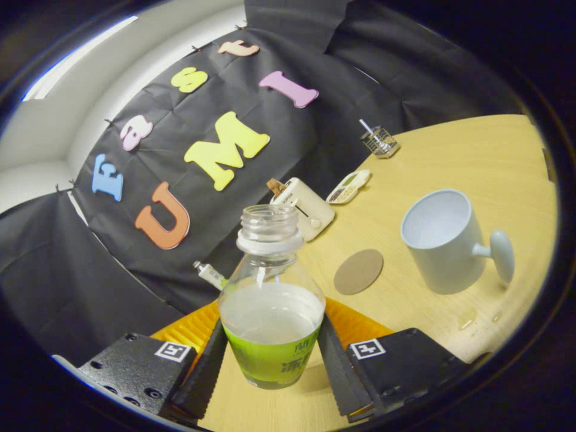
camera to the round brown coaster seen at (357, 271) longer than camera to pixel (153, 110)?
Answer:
no
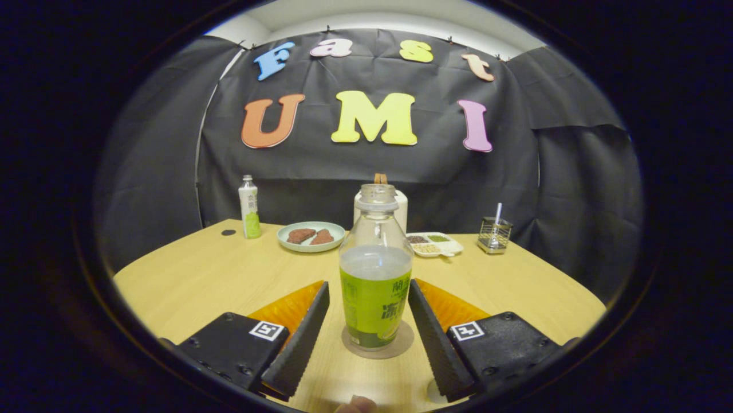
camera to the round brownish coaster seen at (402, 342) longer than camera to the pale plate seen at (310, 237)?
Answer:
no
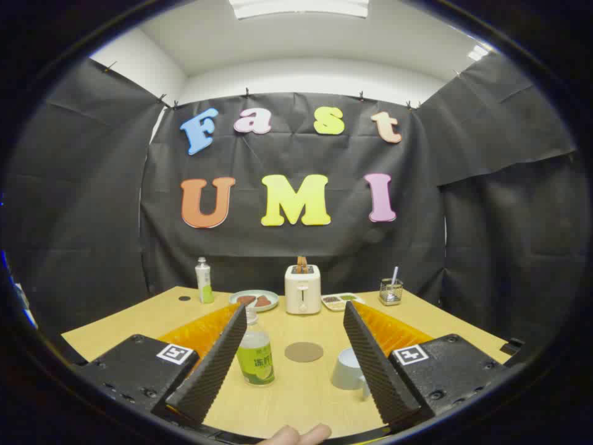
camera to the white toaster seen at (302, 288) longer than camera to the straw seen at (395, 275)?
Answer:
no
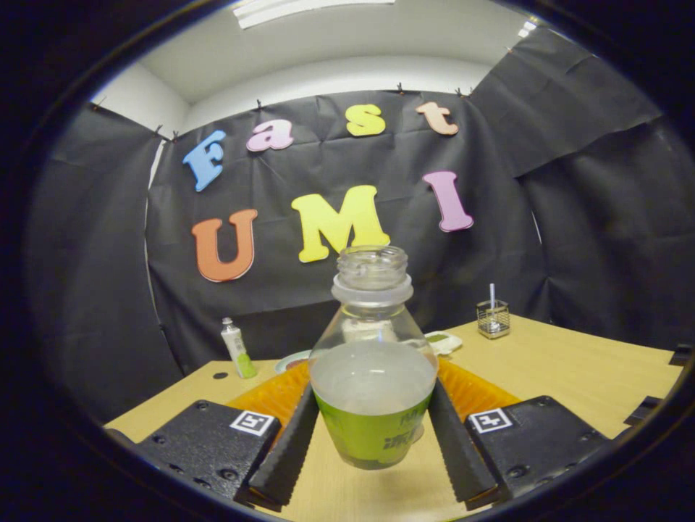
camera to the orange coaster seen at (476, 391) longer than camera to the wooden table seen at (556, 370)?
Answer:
no
